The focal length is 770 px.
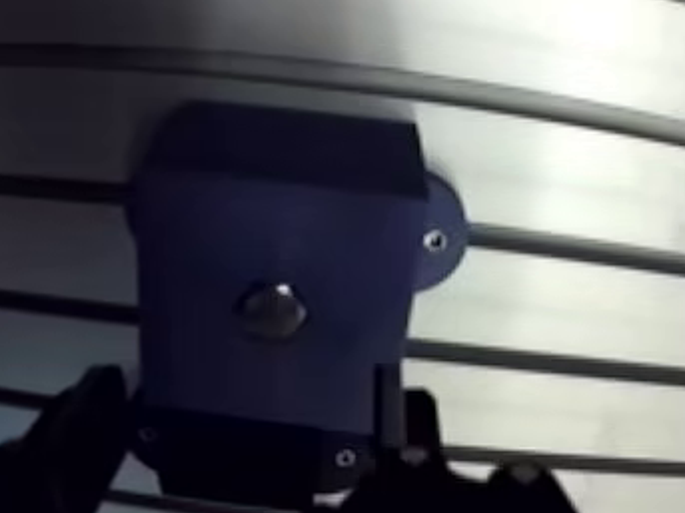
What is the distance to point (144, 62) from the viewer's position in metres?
0.250

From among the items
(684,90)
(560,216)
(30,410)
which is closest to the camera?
(684,90)

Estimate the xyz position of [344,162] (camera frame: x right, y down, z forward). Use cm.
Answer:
(0.0, -2.5, 20.7)

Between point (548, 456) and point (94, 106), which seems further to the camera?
point (548, 456)

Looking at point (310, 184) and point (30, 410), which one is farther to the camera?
point (30, 410)

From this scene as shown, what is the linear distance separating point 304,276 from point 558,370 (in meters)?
0.140

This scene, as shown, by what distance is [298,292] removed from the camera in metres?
0.202

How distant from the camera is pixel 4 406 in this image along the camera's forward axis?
0.315 metres

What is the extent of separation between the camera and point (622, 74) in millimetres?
239

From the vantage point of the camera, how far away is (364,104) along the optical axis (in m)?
0.250

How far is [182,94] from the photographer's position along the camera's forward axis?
250mm

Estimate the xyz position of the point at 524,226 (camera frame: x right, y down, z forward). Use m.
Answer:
(0.064, -0.011, 0.265)

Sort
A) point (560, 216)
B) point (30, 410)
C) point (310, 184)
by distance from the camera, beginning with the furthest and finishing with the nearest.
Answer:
point (30, 410), point (560, 216), point (310, 184)

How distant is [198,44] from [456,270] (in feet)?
0.395

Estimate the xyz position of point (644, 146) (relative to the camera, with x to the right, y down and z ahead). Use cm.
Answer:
(10.4, -3.9, 25.0)

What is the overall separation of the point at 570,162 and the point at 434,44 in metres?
0.062

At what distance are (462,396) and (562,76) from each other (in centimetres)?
13.1

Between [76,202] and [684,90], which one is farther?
[76,202]

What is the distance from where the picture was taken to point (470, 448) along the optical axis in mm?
316

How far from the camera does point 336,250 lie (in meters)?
0.196

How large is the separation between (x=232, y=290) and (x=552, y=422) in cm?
16.5

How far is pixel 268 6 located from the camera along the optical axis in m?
0.237

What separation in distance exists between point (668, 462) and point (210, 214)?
0.796 ft
